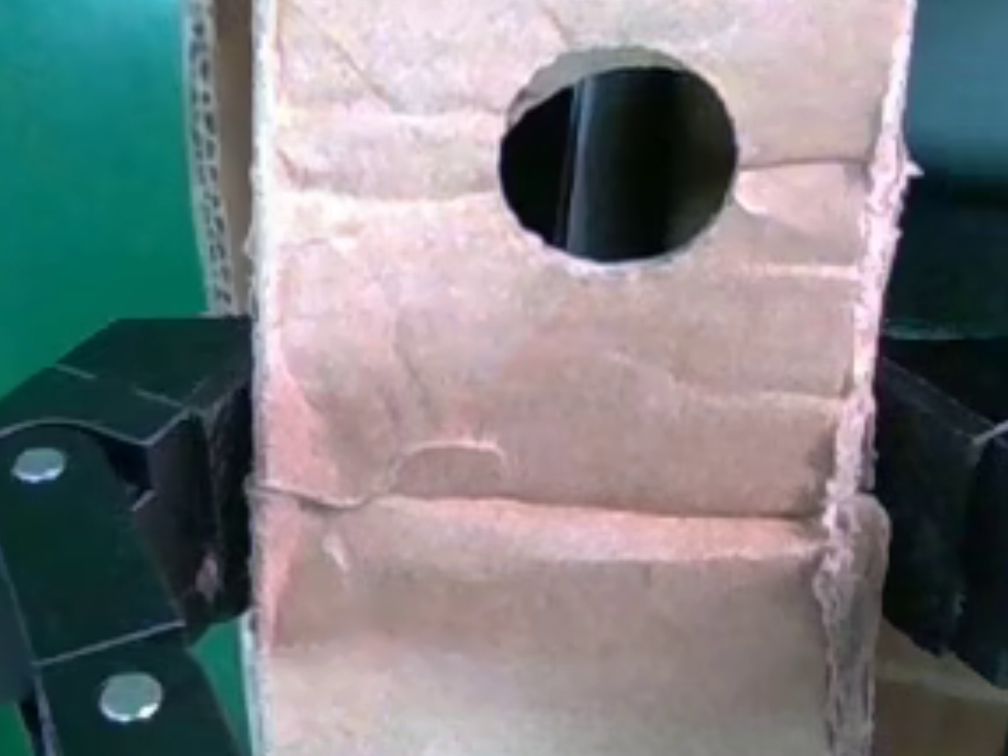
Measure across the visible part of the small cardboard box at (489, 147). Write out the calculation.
True span ≈ 5.1 cm
Opposite edges: (257, 147), (897, 147)
Apparent span = 897 − 257 = 640 px
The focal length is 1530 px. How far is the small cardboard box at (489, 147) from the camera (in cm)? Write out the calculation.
Distance = focal length × true span / apparent span = 1530 × 5.1 / 640 = 12.2 cm
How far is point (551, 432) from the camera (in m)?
0.128
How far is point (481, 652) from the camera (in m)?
0.132
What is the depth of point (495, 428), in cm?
12.9
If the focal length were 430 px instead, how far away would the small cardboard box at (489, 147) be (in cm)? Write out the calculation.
Distance = focal length × true span / apparent span = 430 × 5.1 / 640 = 3.4 cm
